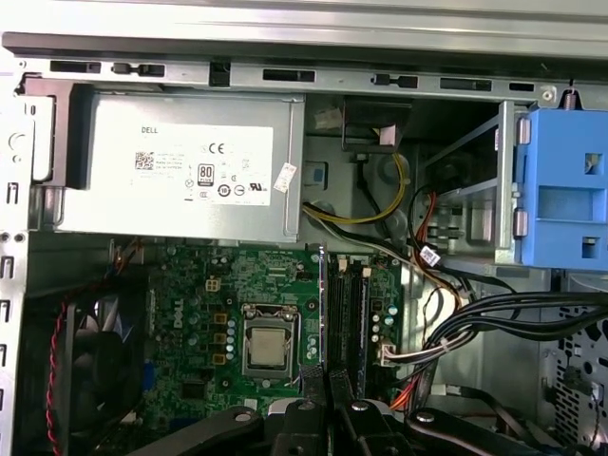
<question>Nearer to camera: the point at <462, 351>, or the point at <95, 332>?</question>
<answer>The point at <95, 332> is closer.</answer>
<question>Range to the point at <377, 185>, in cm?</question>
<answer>About 35.3 cm from the camera.</answer>
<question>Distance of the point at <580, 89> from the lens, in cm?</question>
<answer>Estimated at 19.3 cm.</answer>
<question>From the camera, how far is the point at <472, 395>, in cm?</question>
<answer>Depth: 30.6 cm.</answer>
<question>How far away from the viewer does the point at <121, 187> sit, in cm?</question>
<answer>Somewhere near 20.4 cm.</answer>
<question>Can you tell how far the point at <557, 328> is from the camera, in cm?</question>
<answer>Roughly 23.5 cm.</answer>
